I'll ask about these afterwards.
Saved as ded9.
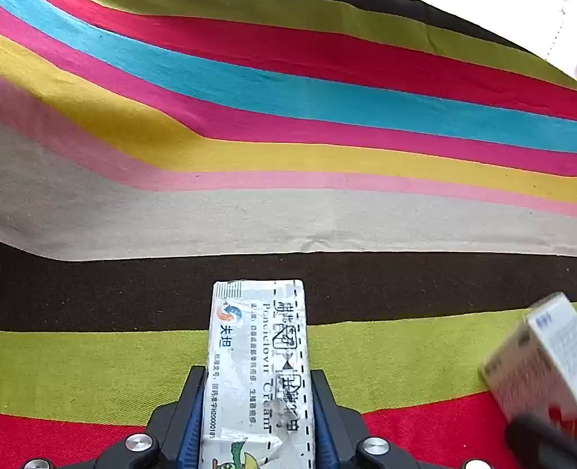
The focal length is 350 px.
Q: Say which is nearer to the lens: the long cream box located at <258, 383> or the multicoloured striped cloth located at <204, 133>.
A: the long cream box
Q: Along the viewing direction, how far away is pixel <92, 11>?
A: roughly 21.4 centimeters
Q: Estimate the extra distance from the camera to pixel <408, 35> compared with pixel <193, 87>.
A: roughly 6.4 centimeters
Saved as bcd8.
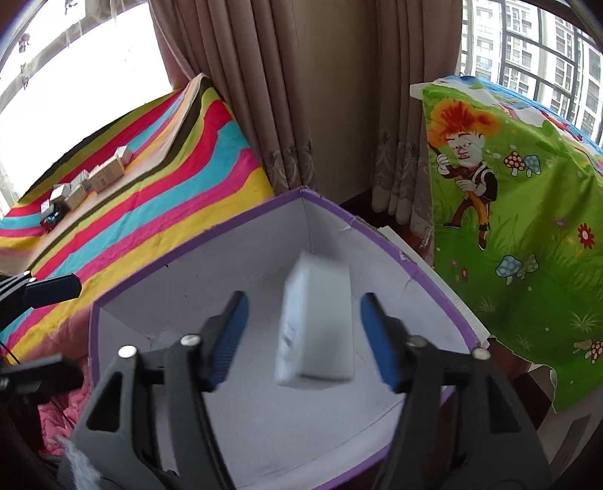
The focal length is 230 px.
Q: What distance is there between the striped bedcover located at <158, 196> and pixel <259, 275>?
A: roughly 18.3 centimeters
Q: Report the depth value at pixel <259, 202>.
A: roughly 23.9 centimeters
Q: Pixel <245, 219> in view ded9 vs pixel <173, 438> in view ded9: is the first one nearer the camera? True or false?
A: false
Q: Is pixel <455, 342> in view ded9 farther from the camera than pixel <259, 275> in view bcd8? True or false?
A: false
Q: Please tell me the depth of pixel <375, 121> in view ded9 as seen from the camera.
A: roughly 27.4 centimeters
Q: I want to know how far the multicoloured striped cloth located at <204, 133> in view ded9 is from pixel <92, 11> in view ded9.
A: roughly 16.0 centimeters
